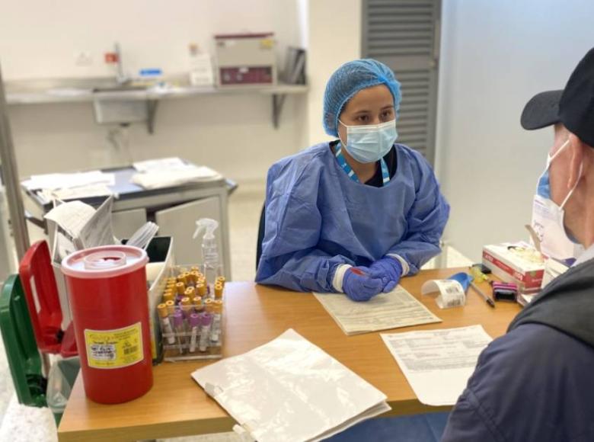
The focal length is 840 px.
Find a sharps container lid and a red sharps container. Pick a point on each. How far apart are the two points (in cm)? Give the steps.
Sharps container lid: at (103, 261), depth ≈ 129.4 cm
Red sharps container: at (110, 320), depth ≈ 127.4 cm
Gap across the image ≈ 9.0 cm
Depth gap = 129.4 - 127.4 = 2.0 cm
Straight-line distance = sqrt(gap across the image^2 + depth gap^2) = sqrt(9.0^2 + 2.0^2) = 9.2 cm
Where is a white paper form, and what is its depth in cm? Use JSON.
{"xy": [289, 392], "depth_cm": 135.6}
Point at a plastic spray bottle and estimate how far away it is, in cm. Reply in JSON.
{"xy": [209, 251], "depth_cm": 167.6}
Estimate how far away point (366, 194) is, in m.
1.774
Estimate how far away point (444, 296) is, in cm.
164.6
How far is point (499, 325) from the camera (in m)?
1.572
